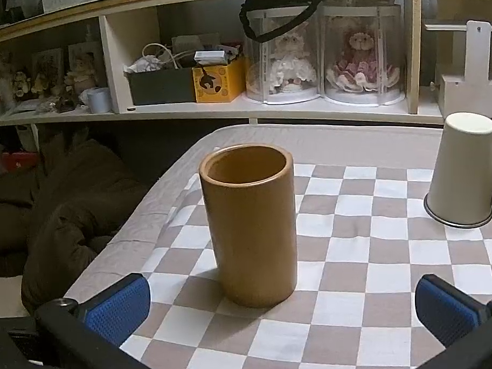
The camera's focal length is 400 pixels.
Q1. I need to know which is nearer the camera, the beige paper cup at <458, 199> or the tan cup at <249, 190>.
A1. the tan cup

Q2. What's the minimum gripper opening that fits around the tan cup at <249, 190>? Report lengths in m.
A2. 0.065 m

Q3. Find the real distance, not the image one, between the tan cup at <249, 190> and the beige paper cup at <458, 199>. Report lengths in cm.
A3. 24.6 cm

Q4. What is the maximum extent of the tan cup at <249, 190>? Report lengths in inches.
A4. 5.3 in

